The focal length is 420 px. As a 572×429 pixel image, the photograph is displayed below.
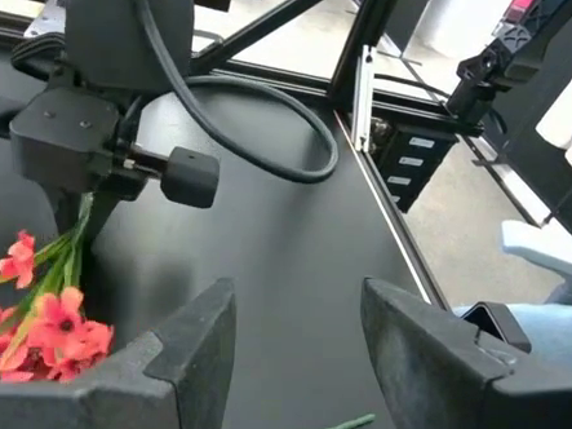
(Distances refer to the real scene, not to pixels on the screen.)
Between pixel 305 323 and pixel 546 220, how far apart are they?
7.993ft

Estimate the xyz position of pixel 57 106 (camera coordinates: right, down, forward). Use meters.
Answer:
(-0.129, -0.061, 0.229)

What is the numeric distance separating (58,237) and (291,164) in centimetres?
27.6

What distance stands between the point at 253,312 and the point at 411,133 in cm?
48.9

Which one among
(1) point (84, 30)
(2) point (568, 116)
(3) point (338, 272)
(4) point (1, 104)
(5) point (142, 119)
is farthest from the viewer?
(2) point (568, 116)

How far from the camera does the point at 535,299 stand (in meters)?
1.850

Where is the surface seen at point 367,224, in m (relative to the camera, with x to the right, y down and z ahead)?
(0.089, 0.011, 0.470)

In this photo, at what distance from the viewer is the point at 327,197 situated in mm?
485

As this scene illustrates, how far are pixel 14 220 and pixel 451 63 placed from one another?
373.8 cm

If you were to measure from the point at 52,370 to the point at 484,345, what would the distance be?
25.2 cm

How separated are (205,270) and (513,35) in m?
0.584

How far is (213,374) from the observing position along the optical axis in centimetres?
7.6

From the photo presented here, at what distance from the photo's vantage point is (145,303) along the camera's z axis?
1.025ft

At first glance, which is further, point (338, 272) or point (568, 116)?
point (568, 116)

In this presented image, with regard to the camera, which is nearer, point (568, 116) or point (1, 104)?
point (1, 104)

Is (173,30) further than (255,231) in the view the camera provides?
No

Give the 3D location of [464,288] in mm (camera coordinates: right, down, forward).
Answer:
(733, 308, 1757)

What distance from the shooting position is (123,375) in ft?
0.189

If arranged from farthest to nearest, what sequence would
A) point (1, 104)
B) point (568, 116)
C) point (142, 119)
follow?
point (568, 116)
point (142, 119)
point (1, 104)

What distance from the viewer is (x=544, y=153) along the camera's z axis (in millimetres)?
2330

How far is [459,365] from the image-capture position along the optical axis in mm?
63

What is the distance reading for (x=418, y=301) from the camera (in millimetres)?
89

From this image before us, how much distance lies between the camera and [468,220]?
2165mm
